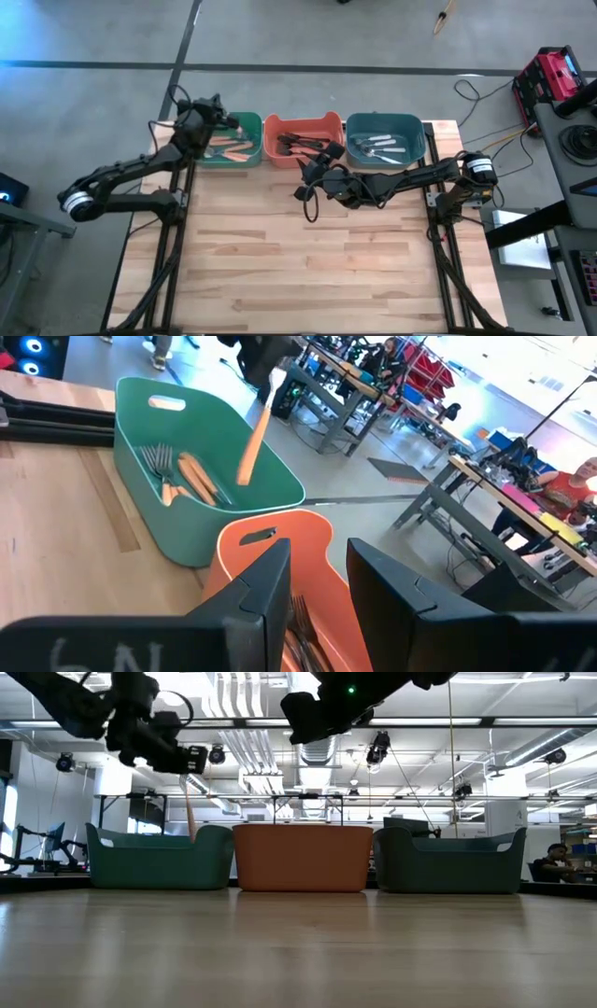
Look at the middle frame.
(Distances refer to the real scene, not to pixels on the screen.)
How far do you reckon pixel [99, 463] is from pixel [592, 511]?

3.41m.

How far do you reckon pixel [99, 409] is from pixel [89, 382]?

2.05m.

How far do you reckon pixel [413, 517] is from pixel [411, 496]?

0.68m.

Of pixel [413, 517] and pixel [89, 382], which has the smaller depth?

Pixel [89, 382].

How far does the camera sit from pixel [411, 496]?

3.81m.

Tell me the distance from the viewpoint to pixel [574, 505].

2.75m.

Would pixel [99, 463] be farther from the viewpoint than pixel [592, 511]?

No.

